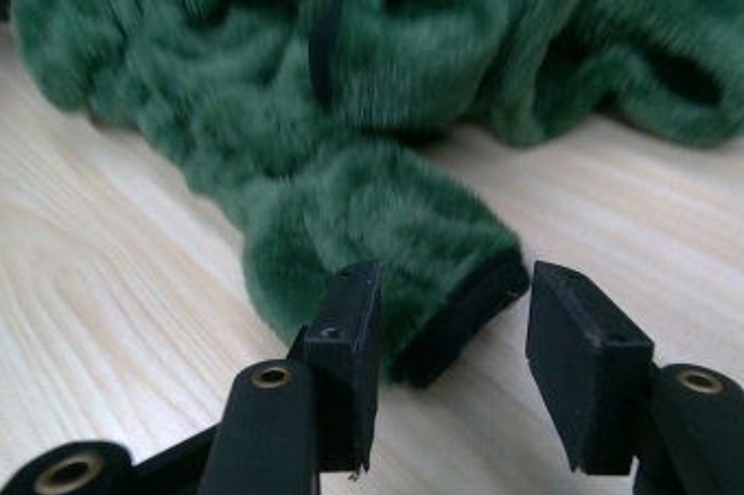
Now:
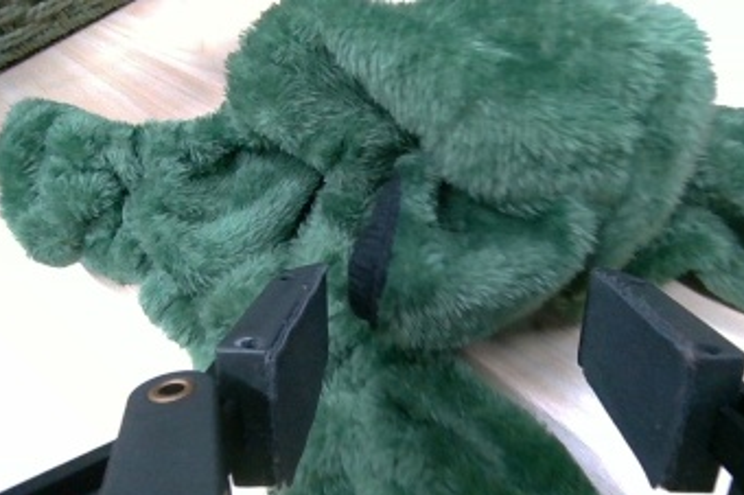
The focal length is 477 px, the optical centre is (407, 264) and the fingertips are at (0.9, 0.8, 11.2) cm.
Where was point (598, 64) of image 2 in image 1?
out of view
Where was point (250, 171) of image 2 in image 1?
[238, 23]
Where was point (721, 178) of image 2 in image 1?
[635, 6]
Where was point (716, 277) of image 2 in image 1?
[631, 98]
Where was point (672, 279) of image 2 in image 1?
[597, 103]
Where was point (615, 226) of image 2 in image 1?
[527, 15]
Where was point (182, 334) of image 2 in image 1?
[176, 151]
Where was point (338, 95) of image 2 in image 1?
out of view
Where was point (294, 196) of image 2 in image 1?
[274, 41]
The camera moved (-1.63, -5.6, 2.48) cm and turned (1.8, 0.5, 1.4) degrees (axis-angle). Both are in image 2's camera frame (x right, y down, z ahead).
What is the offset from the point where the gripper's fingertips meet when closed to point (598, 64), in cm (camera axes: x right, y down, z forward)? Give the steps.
In image 1: out of view, so can't triangulate
Depth by eye: about 11.2 cm
Right of the camera = (x - centre x) * depth / focal length = (598 - 407) * 11.2 / 477 = 4.5 cm
Down from the camera = (y - centre y) * depth / focal length = (64 - 264) * 11.2 / 477 = -4.7 cm
From the fingertips = (right, down, depth) - fingertips = (4.5, -4.7, 11.2) - (0.9, 0.8, 11.2) = (3.6, -5.5, 0.0) cm
If I closed now, would that point be between the fingertips? no
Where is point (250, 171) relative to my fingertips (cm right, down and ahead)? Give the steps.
In image 1: (238, 23)
Lens distortion: small
With the camera's turn undone = (238, 23) rotated by (-1.8, -0.5, -1.4) degrees = (230, 45)
Parallax in y = 45 - 171 = -126 px
Pixels from centre = 45 - 264 = -219 px
Depth = (focal length * move down - pixels from centre * move ahead) / parallax = (477 * (-5.6) - (-219) * 2.48) / (-126) = (-2671.2 - (-543.12)) / (-126) = -2128.08 / (-126) = 16.9 cm
Right of the camera = (x - centre x) * depth / focal length = (250 - 407) * 16.9 / 477 = -5.6 cm
Down from the camera = (y - centre y) * depth / focal length = (171 - 264) * 16.9 / 477 = -3.3 cm
From the fingertips = (right, down, depth) - fingertips = (-5.6, -3.3, 16.9) - (0.9, 0.8, 11.2) = (-6.5, -4.1, 5.7) cm
If I closed now, would that point be between the fingertips? no
